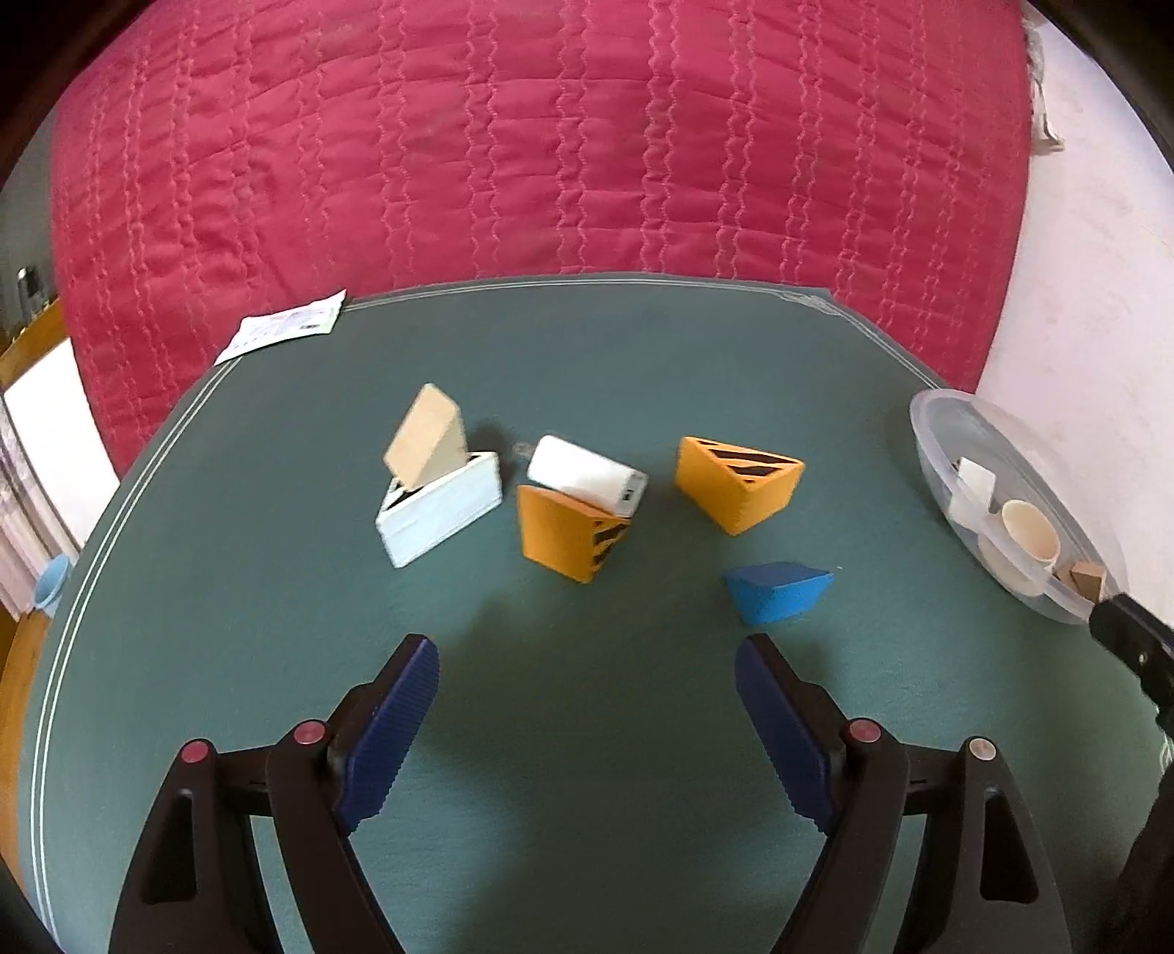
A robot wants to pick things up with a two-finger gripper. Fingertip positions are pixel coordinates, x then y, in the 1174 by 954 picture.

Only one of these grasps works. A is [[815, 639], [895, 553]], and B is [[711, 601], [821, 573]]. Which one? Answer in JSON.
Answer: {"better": "B", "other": "slips"}

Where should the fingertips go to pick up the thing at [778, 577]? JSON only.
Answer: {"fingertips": [[718, 652], [824, 553]]}

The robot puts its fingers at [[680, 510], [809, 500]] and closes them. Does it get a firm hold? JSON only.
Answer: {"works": true}

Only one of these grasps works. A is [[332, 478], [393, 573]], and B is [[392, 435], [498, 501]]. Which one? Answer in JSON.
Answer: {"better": "B", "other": "slips"}

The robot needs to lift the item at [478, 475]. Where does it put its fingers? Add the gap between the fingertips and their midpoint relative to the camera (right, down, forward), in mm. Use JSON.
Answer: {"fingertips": [[349, 489], [471, 421]], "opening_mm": 67, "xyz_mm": [-80, -28, 191]}

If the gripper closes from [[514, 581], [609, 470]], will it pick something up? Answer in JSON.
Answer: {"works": true}

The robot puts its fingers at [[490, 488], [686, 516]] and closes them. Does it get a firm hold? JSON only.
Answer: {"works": false, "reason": "blocked"}

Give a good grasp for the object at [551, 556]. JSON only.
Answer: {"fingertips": [[508, 520], [633, 565]]}

